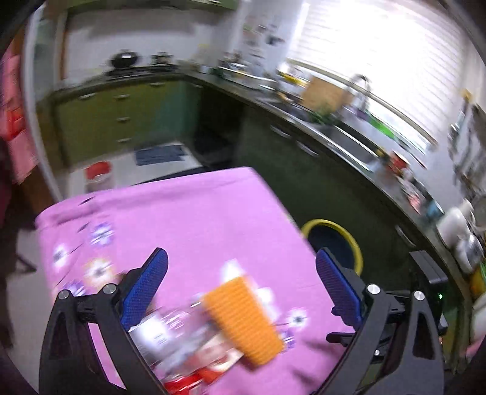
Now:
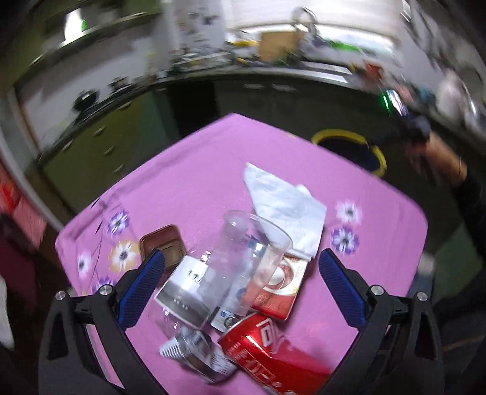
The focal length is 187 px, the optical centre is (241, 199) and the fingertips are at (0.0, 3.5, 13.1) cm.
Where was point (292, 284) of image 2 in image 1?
[223, 365]
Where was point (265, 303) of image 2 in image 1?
[200, 370]
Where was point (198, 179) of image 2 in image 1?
[186, 232]
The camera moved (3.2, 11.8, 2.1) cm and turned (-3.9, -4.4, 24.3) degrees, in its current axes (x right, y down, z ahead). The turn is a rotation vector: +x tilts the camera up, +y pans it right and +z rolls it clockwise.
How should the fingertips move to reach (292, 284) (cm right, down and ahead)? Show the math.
In image 1: (223, 365)
Lens distortion: too large to triangulate
Depth by eye ≈ 18.0 cm
Right of the camera ≈ 5.4 cm
Down from the camera ≈ 9.0 cm
From the fingertips = (right, down, depth) − fingertips = (5.4, 9.0, 18.0) − (0.0, 3.5, 13.1) = (5.4, 5.5, 4.9) cm
Would closing now pinch that exact spot? no
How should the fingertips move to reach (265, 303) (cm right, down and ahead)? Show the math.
In image 1: (200, 370)
Lens distortion: too large to triangulate
Depth by eye ≈ 17.0 cm
Right of the camera ≈ 2.5 cm
Down from the camera ≈ 10.7 cm
From the fingertips = (right, down, depth) − fingertips = (2.5, 10.7, 17.0) − (0.0, 3.5, 13.1) = (2.5, 7.2, 3.9) cm
Would closing now pinch that exact spot? no
